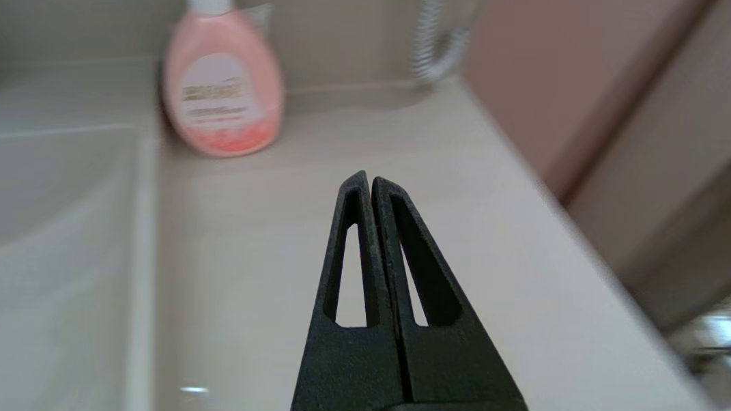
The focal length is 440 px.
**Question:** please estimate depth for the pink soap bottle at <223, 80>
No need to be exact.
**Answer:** Approx. 388 millimeters

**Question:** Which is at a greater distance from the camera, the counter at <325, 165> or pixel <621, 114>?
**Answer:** Pixel <621, 114>

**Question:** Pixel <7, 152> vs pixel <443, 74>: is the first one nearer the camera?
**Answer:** Yes

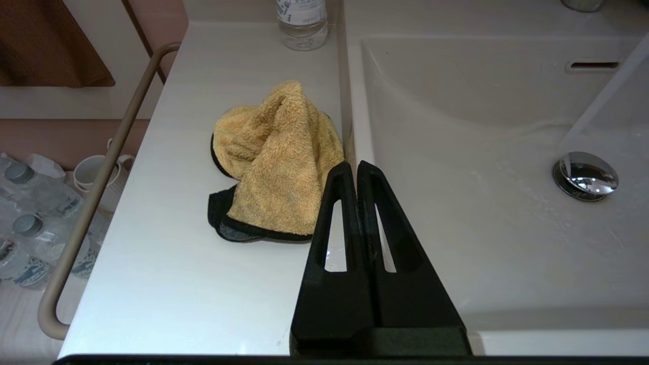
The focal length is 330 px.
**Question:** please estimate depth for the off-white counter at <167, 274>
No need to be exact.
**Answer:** Approx. 277 millimeters

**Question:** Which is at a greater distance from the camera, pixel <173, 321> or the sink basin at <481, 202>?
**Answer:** The sink basin at <481, 202>

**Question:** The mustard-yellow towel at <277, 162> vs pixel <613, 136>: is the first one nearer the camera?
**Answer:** Yes

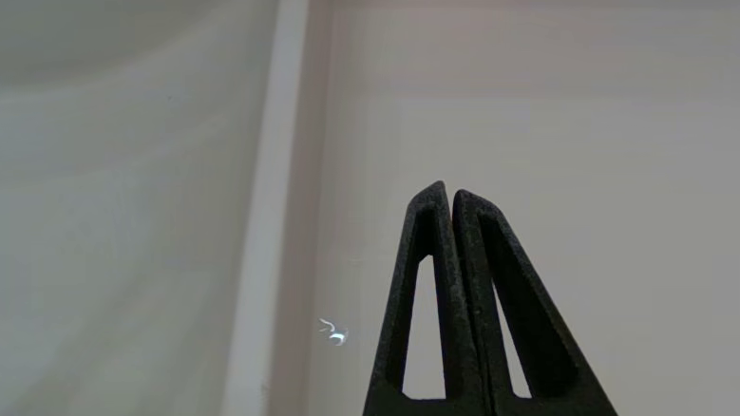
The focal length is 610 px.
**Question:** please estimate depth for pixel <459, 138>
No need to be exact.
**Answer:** Approx. 334 millimeters

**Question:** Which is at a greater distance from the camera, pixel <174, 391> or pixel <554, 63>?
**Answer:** Pixel <554, 63>

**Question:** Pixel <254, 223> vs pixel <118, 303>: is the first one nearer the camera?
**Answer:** Yes

